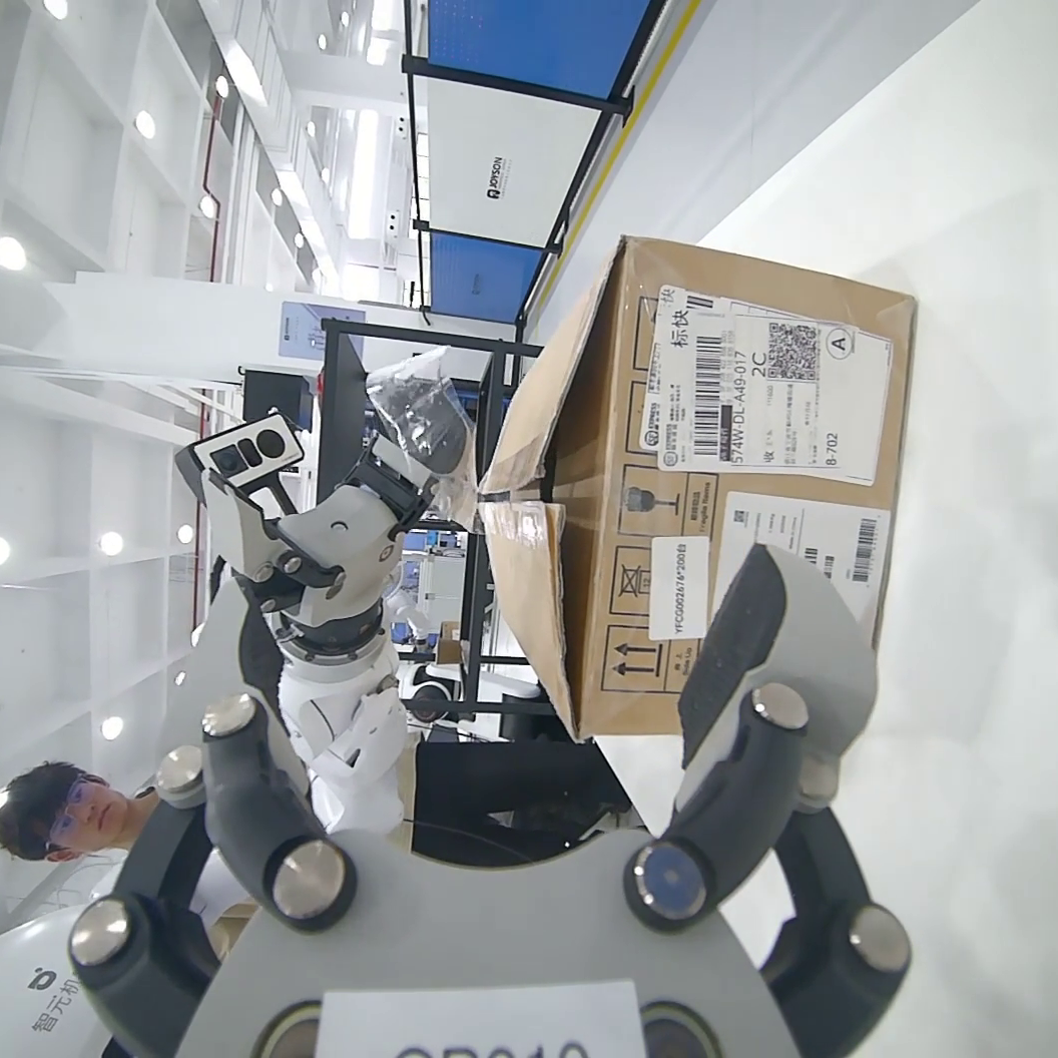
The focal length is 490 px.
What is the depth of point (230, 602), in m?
0.100
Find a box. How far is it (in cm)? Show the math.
Pixel: (711, 402)
Opposite edges: (656, 733), (720, 253)
Size in pixels = sqrt((720 - 656)^2 + (733 - 253)^2) = 484 px
Physical size ≈ 23.4 cm
Depth = focal length * physical size / size in pixels = 490 * 23.4 / 484 = 23.7 cm
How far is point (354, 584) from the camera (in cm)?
27.0
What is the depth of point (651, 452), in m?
0.227
